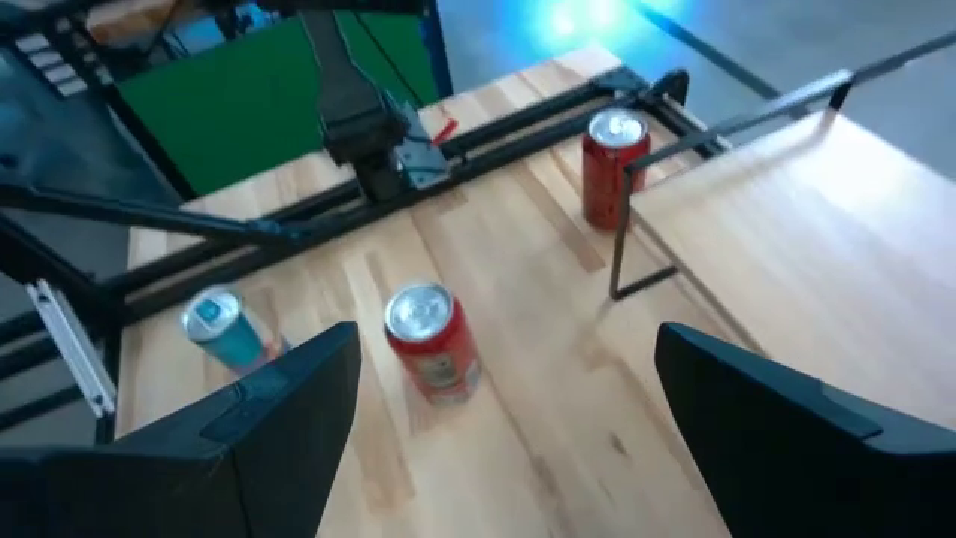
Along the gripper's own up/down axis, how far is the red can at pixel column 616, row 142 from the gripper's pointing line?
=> up 0.4 centimetres
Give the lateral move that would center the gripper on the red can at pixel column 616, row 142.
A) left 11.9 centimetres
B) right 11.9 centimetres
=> B) right 11.9 centimetres
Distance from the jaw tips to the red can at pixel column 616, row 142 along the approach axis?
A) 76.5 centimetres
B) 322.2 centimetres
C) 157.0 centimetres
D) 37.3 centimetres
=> D) 37.3 centimetres
